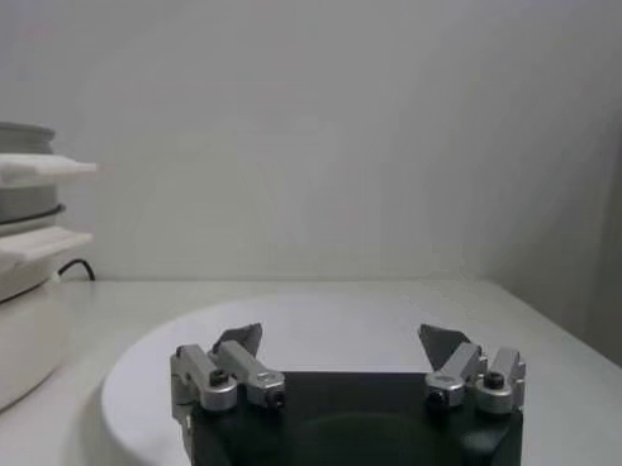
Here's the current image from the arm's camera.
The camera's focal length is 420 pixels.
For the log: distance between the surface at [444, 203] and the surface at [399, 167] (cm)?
9.1 cm
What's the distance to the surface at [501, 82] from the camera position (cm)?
61.2 cm
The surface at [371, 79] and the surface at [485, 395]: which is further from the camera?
the surface at [371, 79]
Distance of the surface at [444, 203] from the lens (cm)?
65.1 cm
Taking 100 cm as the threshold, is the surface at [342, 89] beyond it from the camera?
no
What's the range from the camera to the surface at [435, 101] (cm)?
61.9 cm
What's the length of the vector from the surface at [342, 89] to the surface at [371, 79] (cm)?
4.6 cm
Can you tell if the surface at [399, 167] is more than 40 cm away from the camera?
yes
